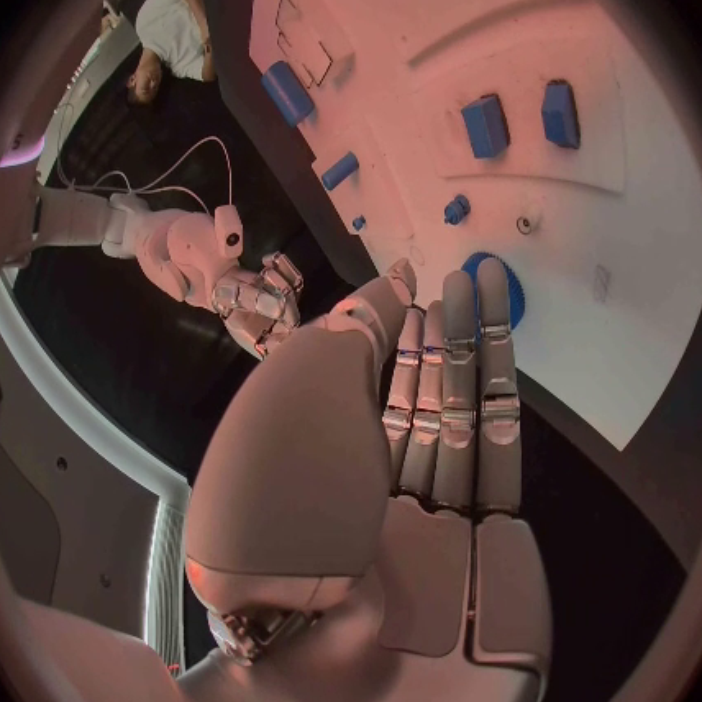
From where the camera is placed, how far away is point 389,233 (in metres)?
0.250

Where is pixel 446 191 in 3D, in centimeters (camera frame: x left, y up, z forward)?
(-7.2, 9.7, 14.4)

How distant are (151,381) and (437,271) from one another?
4.313 ft

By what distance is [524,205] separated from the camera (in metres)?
0.097

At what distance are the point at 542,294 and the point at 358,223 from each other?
21.8 cm

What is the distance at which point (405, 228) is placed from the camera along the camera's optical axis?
21.8cm

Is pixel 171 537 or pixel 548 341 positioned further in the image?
pixel 171 537

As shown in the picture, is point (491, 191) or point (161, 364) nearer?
point (491, 191)

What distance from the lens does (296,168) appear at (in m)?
0.386

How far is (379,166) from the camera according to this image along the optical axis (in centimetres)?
17.9

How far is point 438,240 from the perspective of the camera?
0.191 meters

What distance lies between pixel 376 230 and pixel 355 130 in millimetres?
112

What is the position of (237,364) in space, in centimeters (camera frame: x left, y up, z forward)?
(58.3, -5.2, 105.6)

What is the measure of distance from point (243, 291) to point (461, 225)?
0.799 feet

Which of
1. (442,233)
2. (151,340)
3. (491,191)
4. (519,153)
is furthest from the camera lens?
(151,340)

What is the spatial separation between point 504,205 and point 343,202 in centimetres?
22.3

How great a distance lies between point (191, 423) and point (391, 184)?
1468 mm

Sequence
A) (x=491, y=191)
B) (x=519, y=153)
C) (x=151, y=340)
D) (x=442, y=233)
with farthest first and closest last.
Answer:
1. (x=151, y=340)
2. (x=442, y=233)
3. (x=491, y=191)
4. (x=519, y=153)

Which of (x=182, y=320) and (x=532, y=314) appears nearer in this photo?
(x=532, y=314)

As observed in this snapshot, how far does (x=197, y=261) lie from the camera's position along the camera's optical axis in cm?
25.1

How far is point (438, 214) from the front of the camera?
0.169 metres

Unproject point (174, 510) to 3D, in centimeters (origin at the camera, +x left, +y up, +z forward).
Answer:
(130.6, -92.4, 116.8)

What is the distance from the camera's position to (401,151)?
154 millimetres
